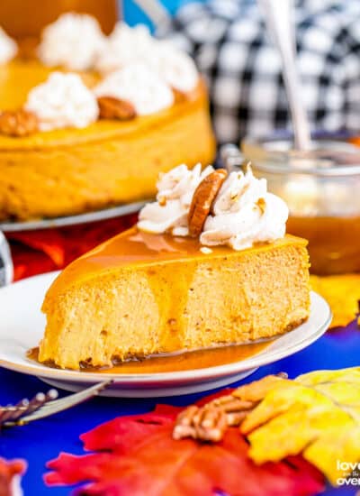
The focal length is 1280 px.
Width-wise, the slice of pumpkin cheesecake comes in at 6.6 centimetres.
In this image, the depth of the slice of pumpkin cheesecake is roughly 50.0 centimetres.
